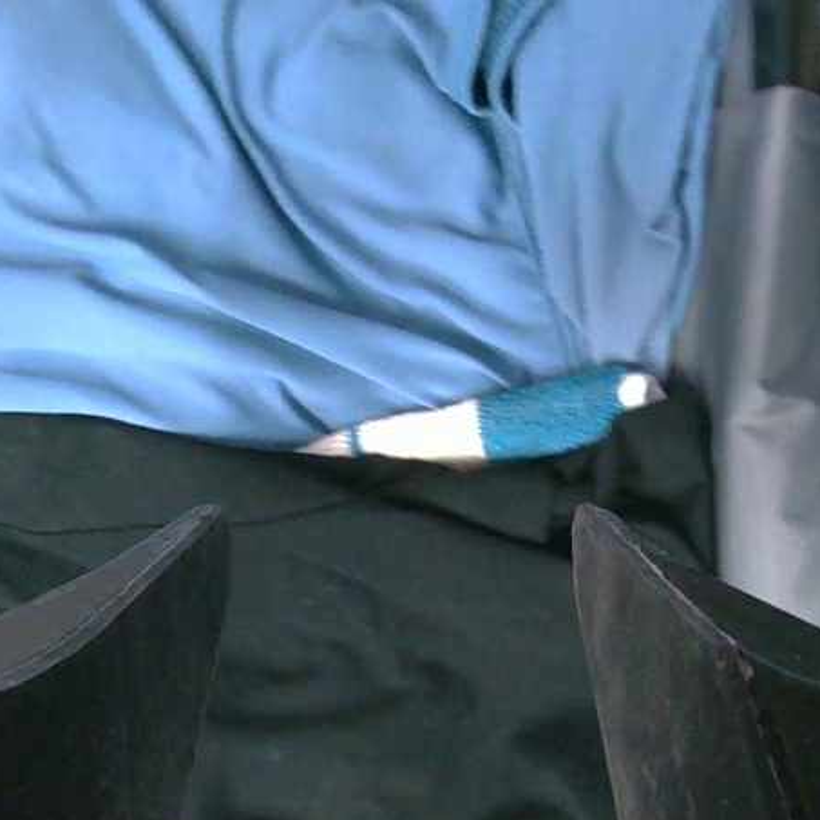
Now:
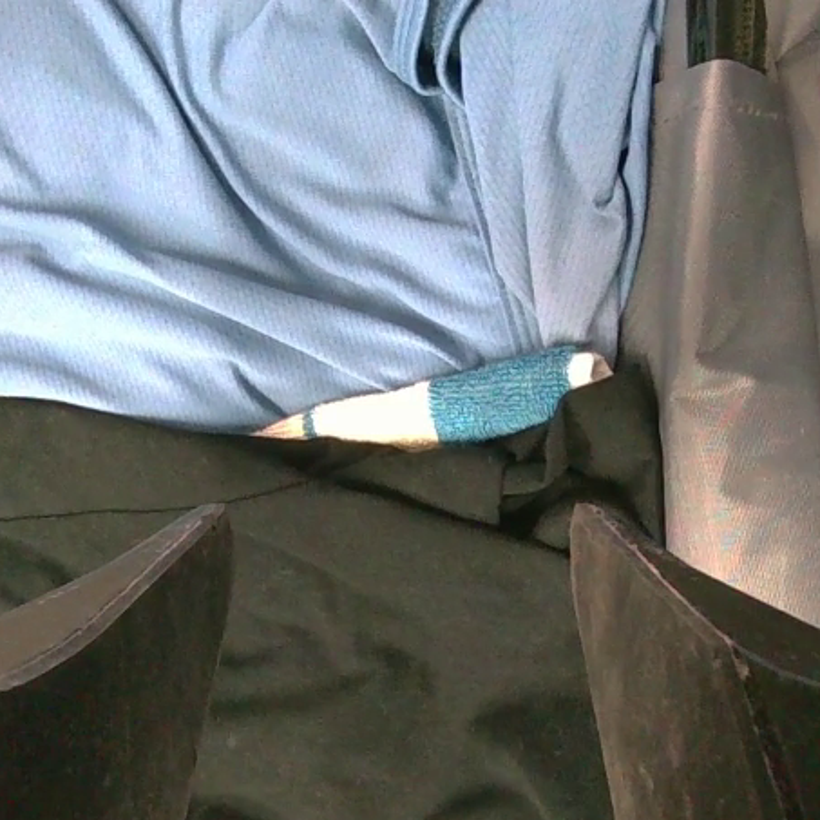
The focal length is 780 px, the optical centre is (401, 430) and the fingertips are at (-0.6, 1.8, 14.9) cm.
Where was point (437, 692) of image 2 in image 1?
[479, 708]
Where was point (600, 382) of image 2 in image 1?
[653, 404]
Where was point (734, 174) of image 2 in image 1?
[795, 199]
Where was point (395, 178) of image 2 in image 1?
[444, 197]
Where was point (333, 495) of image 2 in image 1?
[382, 512]
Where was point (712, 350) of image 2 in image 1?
[771, 375]
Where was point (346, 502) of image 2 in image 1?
[394, 520]
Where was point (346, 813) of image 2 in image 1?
out of view
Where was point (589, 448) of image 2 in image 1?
[640, 468]
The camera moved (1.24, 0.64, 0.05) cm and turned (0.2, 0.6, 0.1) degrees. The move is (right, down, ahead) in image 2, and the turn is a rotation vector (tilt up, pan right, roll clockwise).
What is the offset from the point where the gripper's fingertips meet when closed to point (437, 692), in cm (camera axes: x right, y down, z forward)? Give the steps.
Same point in image 1: (479, 708)
Lens distortion: small
Corrected for the turn = (479, 708) rotated by (-0.2, -0.6, -0.1) degrees = (471, 711)
Shift in x = 471 - 437 = 34 px
Pixels from centre = 471 - 401 = 70 px
Depth = (focal length * move right - pixels from centre * move ahead) / shift = (780 * 1.24 - 70 * 0.05) / 34 = (967.2 - 3.5) / 34 = 963.7 / 34 = 28.3 cm
Right of the camera = (x - centre x) * depth / focal length = (437 - 401) * 28.3 / 780 = 1.3 cm
Down from the camera = (y - centre y) * depth / focal length = (692 - 430) * 28.3 / 780 = 9.5 cm
From the fingertips = (right, down, depth) - fingertips = (1.3, 9.5, 28.3) - (-0.6, 1.8, 14.9) = (1.9, 7.7, 13.4) cm
If I closed now, would that point be between the fingertips? no
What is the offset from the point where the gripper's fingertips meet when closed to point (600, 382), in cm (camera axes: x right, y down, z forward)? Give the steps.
Same point in image 1: (653, 404)
Lens distortion: small
Corrected for the turn = (653, 404) rotated by (-0.2, -0.6, -0.1) degrees = (644, 406)
Shift in x = 644 - 600 = 44 px
Pixels from centre = 644 - 401 = 243 px
Depth = (focal length * move right - pixels from centre * move ahead) / shift = (780 * 1.24 - 243 * 0.05) / 44 = (967.2 - 12.15) / 44 = 955.05 / 44 = 21.7 cm
Right of the camera = (x - centre x) * depth / focal length = (600 - 401) * 21.7 / 780 = 5.5 cm
Down from the camera = (y - centre y) * depth / focal length = (382 - 430) * 21.7 / 780 = -1.3 cm
From the fingertips = (right, down, depth) - fingertips = (5.5, -1.3, 21.7) - (-0.6, 1.8, 14.9) = (6.1, -3.1, 6.8) cm
If I closed now, would that point be between the fingertips? no
